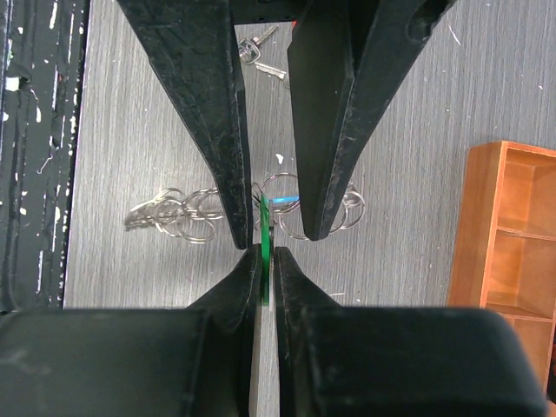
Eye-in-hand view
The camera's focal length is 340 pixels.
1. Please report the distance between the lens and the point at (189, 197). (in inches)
Roughly 13.1 inches.
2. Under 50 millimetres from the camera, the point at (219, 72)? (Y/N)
N.
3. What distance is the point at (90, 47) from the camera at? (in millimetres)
Roughly 313 millimetres.
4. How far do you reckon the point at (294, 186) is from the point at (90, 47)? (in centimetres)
Roughly 23.1 centimetres.
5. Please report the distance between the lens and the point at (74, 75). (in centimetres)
Roughly 31.1 centimetres.
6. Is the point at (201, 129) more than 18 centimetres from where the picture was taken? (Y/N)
N.
